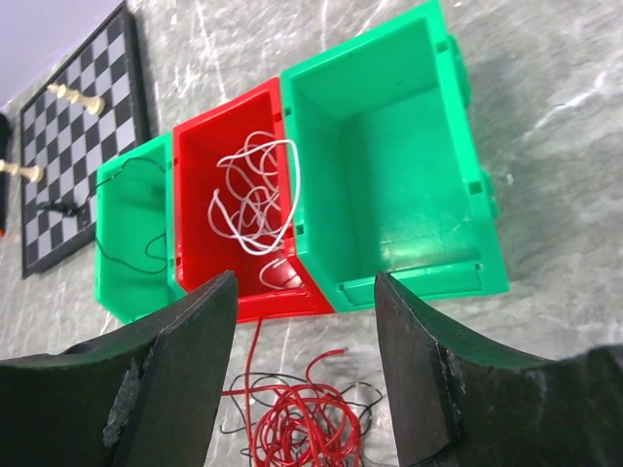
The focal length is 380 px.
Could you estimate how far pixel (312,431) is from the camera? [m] 0.259 metres
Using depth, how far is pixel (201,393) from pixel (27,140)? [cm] 73.9 centimetres
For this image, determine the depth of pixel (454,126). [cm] 21.3 centimetres
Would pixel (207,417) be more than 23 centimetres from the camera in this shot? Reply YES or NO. NO
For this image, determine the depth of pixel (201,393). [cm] 10.3 centimetres
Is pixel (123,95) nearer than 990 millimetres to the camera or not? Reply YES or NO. YES
